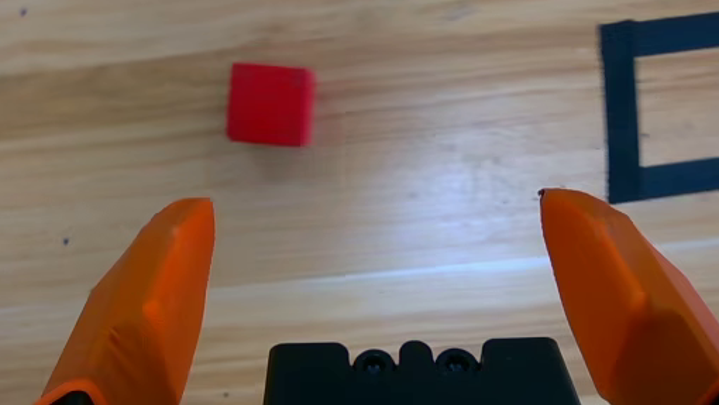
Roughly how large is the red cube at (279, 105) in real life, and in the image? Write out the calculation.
Real span ≈ 4.3 cm
Edges: (228, 101), (312, 108)
Span in the image = √((312 - 228)² + (108 - 101)²) = 84 px
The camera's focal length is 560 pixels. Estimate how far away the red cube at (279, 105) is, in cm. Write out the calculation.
Depth = focal length · real span / span in the image = 560 · 4.3 / 84 = 28.7 cm
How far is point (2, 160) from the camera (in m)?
0.33
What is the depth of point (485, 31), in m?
0.31
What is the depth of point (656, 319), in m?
0.09
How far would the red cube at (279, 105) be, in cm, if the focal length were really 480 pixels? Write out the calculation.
Depth = focal length · real span / span in the image = 480 · 4.3 / 84 = 24.6 cm
